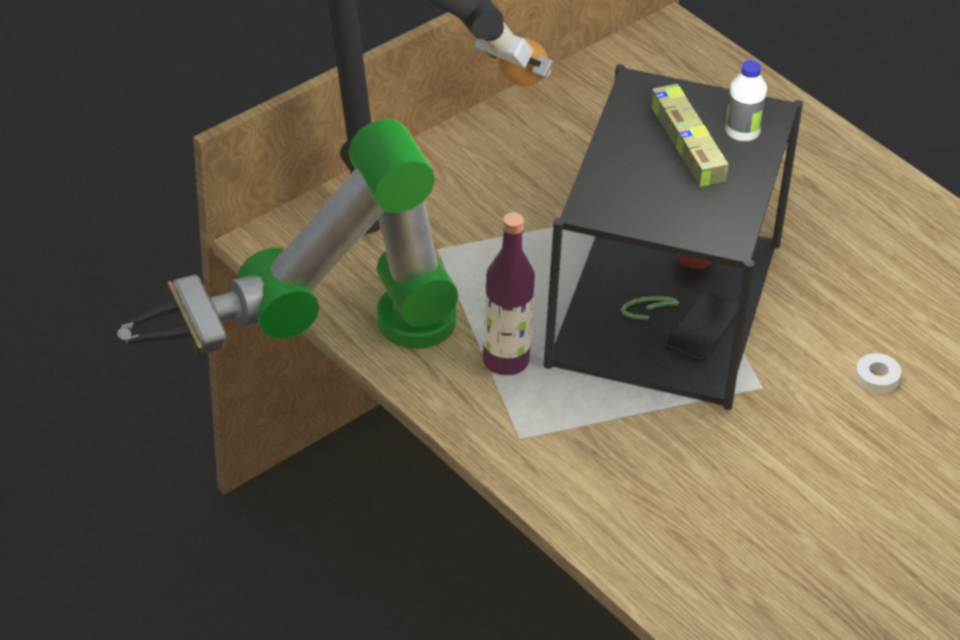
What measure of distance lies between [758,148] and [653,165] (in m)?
0.174

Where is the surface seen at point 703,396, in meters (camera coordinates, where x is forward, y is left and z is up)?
(3.781, -0.353, -0.121)

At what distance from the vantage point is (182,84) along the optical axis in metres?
5.318

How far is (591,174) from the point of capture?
12.124ft

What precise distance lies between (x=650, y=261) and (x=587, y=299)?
0.472 feet

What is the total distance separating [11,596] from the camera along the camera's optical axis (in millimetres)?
4276

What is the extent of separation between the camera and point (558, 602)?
169.45 inches

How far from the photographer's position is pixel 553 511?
361.8cm

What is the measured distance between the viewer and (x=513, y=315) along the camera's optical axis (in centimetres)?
372.1

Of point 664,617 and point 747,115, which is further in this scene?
point 747,115

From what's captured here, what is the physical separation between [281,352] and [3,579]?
64.3cm

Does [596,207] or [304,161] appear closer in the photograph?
[596,207]

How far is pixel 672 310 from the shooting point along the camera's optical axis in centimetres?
391.3

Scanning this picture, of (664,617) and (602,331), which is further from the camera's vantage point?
(602,331)

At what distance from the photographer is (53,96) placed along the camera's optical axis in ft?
17.306

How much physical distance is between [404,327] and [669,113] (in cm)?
54.3

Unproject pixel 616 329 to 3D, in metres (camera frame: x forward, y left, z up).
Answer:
(3.877, -0.221, -0.015)

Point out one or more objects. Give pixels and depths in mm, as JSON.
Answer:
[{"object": "bottle", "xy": [746, 103], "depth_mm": 3712}]
